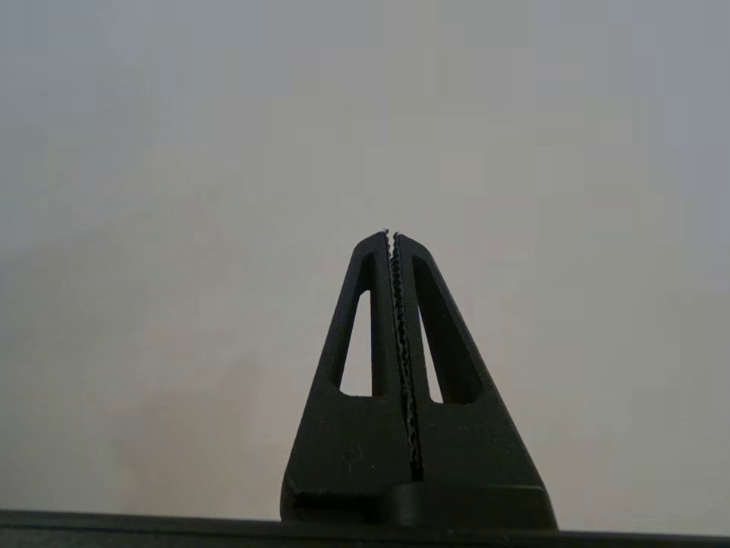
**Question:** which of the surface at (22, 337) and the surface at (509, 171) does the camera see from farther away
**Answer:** the surface at (22, 337)

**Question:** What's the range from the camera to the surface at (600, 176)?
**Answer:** about 245 millimeters

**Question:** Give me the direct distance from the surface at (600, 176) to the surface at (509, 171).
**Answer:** about 43 millimeters

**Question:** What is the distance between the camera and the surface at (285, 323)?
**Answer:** about 277 millimeters

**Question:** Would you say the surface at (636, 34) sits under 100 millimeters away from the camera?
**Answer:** no

